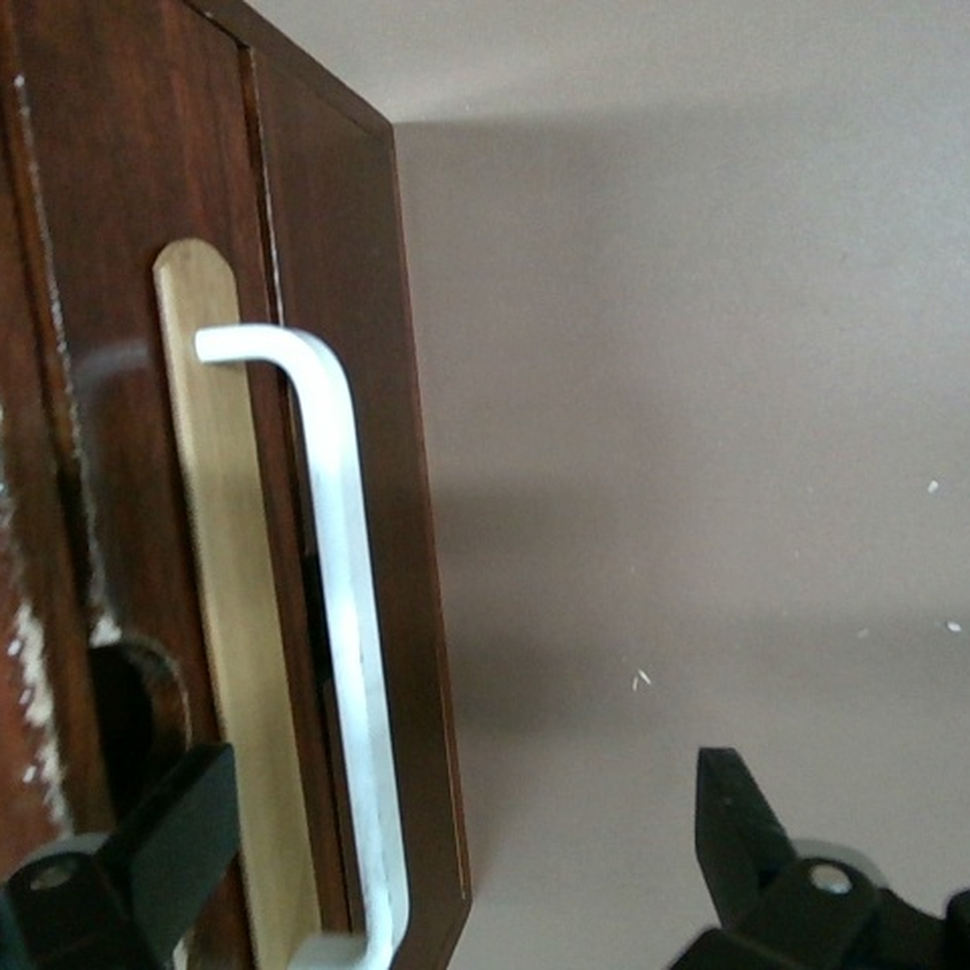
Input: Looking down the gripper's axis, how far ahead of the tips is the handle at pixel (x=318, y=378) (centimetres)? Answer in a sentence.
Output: Moving straight along its axis, the tool tip reaches the level of the handle at pixel (x=318, y=378) after 1.3 cm.
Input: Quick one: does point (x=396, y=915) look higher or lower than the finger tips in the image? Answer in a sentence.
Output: In the image, point (x=396, y=915) appears lower than the finger tips.
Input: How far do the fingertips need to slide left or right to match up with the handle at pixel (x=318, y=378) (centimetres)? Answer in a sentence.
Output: The side offset from the fingertips to the handle at pixel (x=318, y=378) works out to 3.2 cm to the left.
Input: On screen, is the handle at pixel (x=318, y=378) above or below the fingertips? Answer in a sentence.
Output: The handle at pixel (x=318, y=378) appears above the fingertips in the photo.
